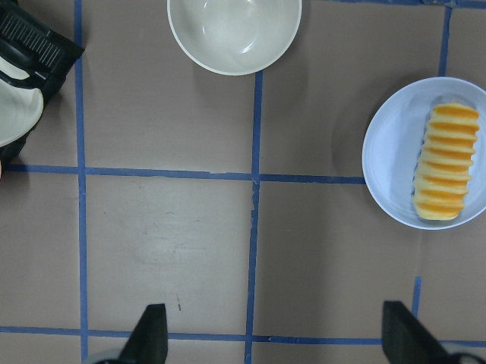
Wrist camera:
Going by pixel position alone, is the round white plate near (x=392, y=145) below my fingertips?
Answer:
no
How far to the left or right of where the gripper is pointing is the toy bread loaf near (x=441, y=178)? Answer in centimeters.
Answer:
right 23.5 centimeters
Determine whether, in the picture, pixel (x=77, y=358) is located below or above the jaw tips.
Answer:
below
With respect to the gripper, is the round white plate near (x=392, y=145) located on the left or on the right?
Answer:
right
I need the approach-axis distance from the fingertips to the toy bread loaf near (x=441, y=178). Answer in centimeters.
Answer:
roughly 29.4 centimeters
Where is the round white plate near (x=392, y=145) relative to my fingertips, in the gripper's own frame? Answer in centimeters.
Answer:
right 18.6 centimeters; up 7.2 centimeters; forward 33.3 centimeters
